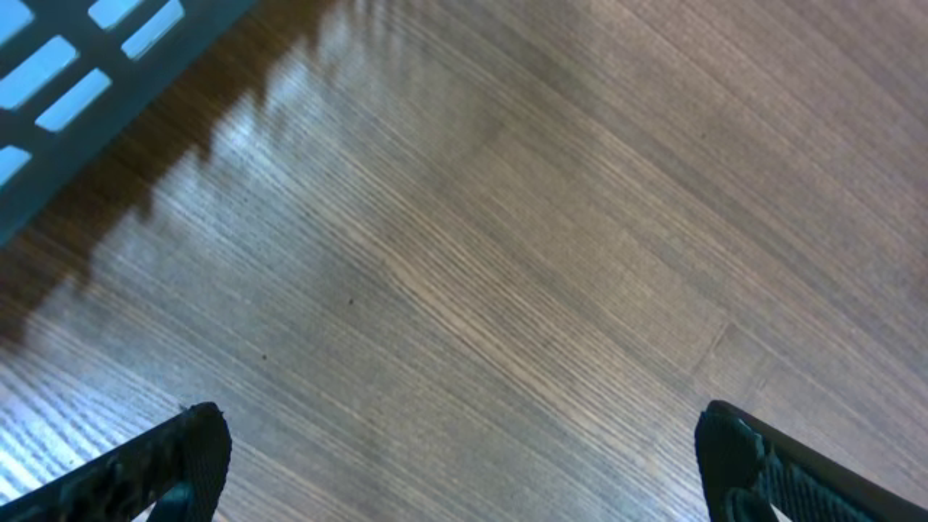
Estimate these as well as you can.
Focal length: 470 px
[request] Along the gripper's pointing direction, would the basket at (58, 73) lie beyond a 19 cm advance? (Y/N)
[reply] N
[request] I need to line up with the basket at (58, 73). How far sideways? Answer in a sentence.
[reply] The side-to-side move that centers the gripper on the basket at (58, 73) is 12.5 cm left.
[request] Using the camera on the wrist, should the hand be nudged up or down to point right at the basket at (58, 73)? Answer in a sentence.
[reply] In the camera picture, the jaws need to travel toward the basket at (58, 73) by going up.
